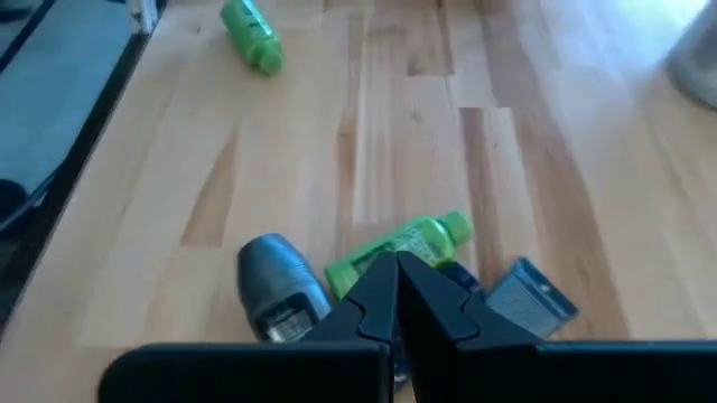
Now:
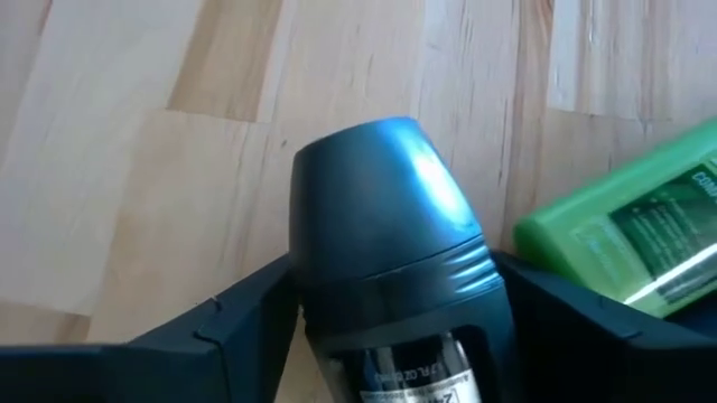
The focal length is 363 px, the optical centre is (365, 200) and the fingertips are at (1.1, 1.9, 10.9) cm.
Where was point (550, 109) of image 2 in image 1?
[354, 223]
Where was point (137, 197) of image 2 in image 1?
[163, 286]
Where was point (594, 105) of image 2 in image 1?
[374, 220]
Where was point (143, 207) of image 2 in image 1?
[166, 289]
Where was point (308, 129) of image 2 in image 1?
[242, 242]
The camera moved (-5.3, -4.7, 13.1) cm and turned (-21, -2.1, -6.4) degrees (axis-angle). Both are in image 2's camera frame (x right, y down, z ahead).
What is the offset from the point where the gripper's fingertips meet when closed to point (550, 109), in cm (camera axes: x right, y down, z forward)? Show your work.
Match in image 1: (354, 223)
Lens distortion: small
Corrected for the turn = (354, 223) rotated by (21, 2.1, 6.4) degrees = (372, 86)
Shift in x = 372 - 550 = -178 px
Pixels from centre = 372 - 365 = 7 px
Depth = (focal length * move right - pixels from centre * move ahead) / shift = (363 * (-5.3) - 7 * 13.1) / (-178) = (-1923.9 - 91.7) / (-178) = -2015.6 / (-178) = 11.3 cm
Right of the camera = (x - centre x) * depth / focal length = (550 - 365) * 11.3 / 363 = 5.8 cm
Down from the camera = (y - centre y) * depth / focal length = (109 - 200) * 11.3 / 363 = -2.8 cm
From the fingertips = (right, down, depth) - fingertips = (5.8, -2.8, 11.3) - (1.1, 1.9, 10.9) = (4.7, -4.7, 0.4) cm
Between the fingers? no
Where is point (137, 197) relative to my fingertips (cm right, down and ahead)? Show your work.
Match in image 1: (163, 286)
Lens distortion: small
Corrected for the turn = (163, 286) rotated by (21, 2.1, 6.4) degrees = (181, 129)
Shift in y = 129 - 197 = -68 px
Pixels from centre = 129 - 200 = -71 px
Depth = (focal length * move down - pixels from centre * move ahead) / shift = (363 * (-4.7) - (-71) * 13.1) / (-68) = (-1706.1 - (-930.1)) / (-68) = -776 / (-68) = 11.4 cm
Right of the camera = (x - centre x) * depth / focal length = (137 - 365) * 11.4 / 363 = -7.2 cm
Down from the camera = (y - centre y) * depth / focal length = (197 - 200) * 11.4 / 363 = -0.1 cm
From the fingertips = (right, down, depth) - fingertips = (-7.2, -0.1, 11.4) - (1.1, 1.9, 10.9) = (-8.3, -2.0, 0.5) cm
Between the fingers? no
